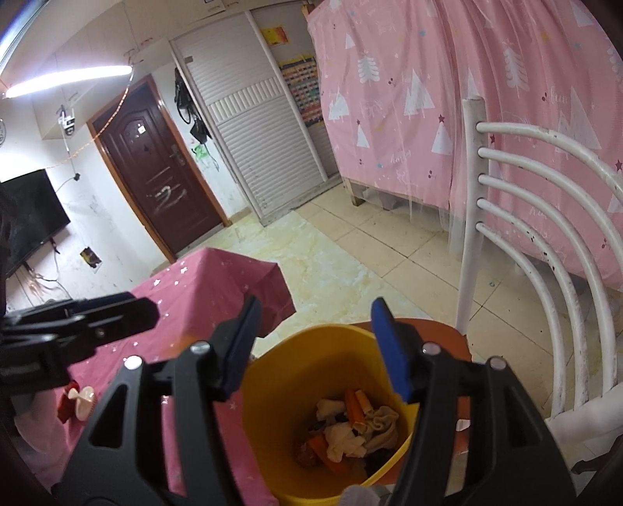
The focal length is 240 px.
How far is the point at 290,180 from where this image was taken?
2135 mm

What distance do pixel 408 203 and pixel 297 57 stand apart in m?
1.687

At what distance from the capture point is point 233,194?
2.537 metres

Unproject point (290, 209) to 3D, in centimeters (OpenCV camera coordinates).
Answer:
(-23.5, -33.3, 223.5)

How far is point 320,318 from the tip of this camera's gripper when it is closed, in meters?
1.054

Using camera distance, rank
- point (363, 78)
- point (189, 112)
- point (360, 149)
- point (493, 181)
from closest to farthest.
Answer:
point (493, 181), point (363, 78), point (360, 149), point (189, 112)

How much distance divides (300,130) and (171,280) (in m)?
1.981

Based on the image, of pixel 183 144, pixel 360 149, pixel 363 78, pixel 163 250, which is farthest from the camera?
pixel 163 250

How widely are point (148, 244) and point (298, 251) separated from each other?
1907 mm

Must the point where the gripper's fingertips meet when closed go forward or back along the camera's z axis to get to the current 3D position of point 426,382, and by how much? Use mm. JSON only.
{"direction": "back", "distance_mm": 68}

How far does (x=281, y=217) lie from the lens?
2.209 meters

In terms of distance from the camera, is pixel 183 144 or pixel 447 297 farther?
pixel 183 144

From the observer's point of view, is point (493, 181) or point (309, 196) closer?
point (493, 181)

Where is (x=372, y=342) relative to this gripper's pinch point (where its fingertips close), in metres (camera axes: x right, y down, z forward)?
(0.070, 0.084, 0.145)

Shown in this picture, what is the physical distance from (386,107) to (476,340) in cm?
115.6

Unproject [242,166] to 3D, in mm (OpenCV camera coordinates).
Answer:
(-622, -670, 1894)

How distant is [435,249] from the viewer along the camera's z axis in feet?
3.825

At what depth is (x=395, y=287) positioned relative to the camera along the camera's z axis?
1.100 meters

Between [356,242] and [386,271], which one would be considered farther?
[356,242]

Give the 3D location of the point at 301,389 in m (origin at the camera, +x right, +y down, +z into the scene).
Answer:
(-0.022, 0.231, 0.335)

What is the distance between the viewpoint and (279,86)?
1.733 m

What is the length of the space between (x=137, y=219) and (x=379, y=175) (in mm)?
2490

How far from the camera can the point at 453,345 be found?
0.391 meters

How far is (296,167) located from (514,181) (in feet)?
5.902

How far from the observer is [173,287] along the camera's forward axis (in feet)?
1.007

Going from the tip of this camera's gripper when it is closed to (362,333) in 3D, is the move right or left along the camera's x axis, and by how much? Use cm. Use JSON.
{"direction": "right", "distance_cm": 5.8}

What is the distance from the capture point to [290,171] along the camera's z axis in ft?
6.885
